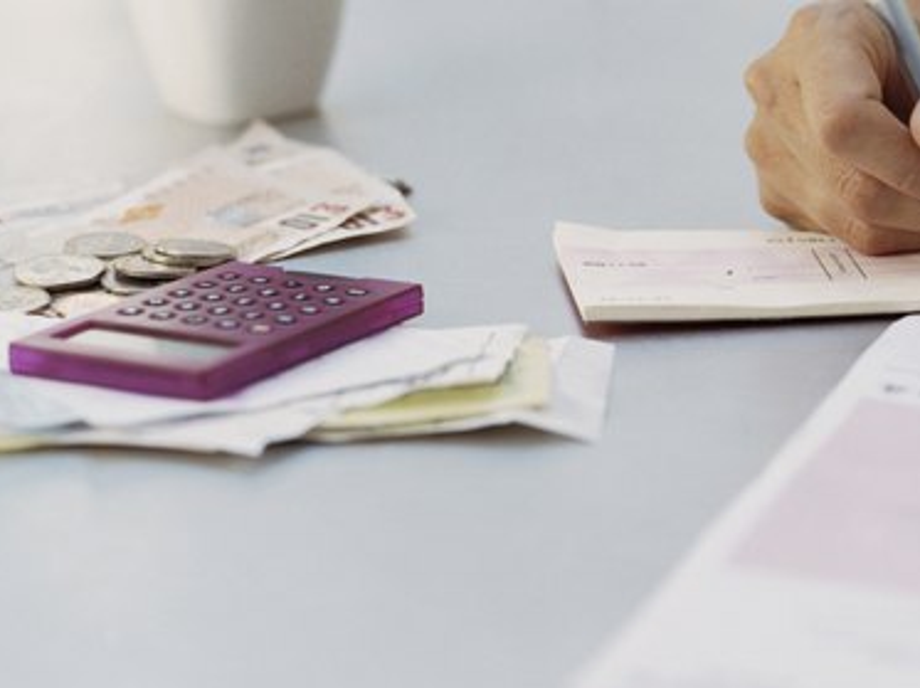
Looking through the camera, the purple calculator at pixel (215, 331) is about 82.5 cm away.
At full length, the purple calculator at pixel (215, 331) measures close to 10.4 cm.
